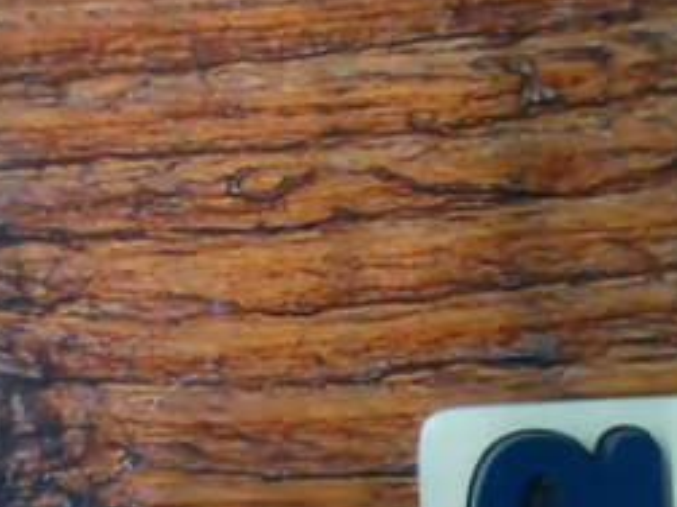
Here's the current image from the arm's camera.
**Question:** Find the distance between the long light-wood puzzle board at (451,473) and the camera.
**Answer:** 10.7 in

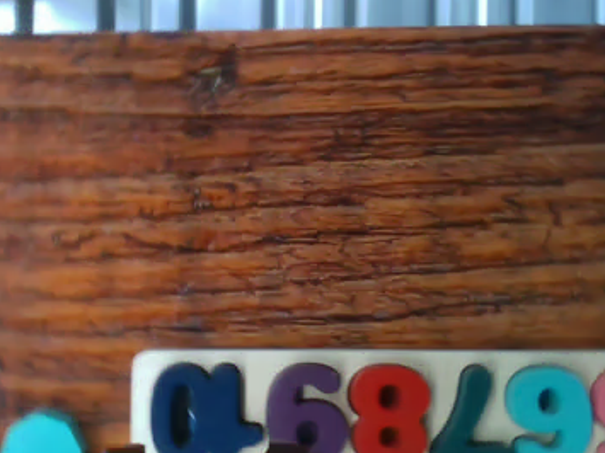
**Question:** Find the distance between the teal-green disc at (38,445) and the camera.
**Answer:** 13.6 in

